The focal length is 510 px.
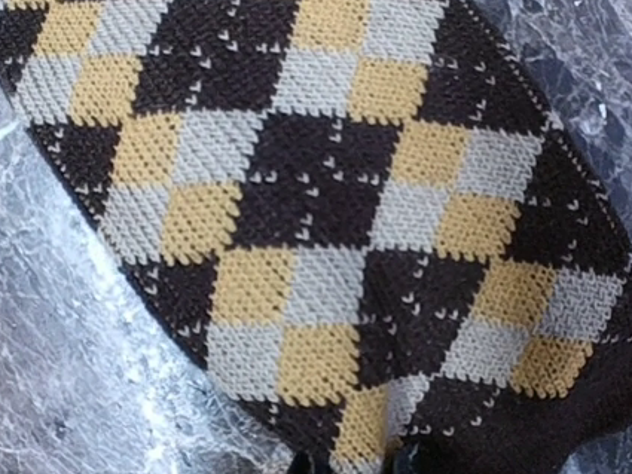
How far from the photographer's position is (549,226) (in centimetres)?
7.9

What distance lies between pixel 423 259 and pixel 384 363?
19 mm

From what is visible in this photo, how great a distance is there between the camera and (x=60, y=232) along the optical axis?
0.10m

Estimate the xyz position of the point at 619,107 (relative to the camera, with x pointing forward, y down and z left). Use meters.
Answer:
(0.096, -0.029, -0.066)

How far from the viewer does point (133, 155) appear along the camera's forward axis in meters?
0.08

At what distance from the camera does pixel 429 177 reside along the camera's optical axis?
0.08 metres

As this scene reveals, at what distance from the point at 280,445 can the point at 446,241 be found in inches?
2.17

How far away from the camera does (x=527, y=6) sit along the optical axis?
0.10 metres

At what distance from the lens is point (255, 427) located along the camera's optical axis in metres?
0.10

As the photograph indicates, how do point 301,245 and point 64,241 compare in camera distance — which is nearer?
point 301,245

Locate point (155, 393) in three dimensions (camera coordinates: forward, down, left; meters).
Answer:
(0.101, 0.032, 0.034)

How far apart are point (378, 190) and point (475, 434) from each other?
1.83 inches

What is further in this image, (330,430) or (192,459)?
(192,459)

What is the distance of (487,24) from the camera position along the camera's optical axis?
0.08m

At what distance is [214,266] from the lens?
0.253ft

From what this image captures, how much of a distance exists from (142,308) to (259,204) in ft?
0.13

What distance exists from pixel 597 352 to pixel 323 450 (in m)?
0.05

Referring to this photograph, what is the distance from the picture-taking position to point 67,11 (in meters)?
0.08

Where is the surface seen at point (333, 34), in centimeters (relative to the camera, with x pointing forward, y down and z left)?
(8.2, -3.4, -0.3)
